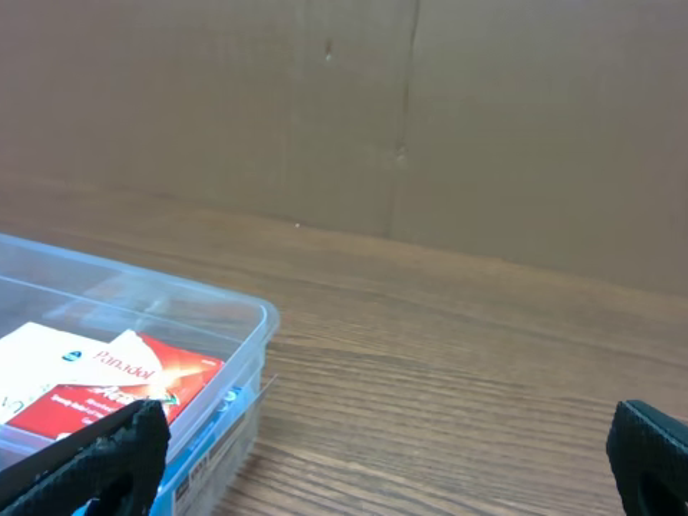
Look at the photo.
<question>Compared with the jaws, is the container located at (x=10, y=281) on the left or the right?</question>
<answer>Left, judging by the image.</answer>
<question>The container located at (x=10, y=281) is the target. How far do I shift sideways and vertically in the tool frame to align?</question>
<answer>You'd move 273 mm left and 86 mm down.</answer>
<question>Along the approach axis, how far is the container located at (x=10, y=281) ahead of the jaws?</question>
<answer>Estimated 225 mm.</answer>
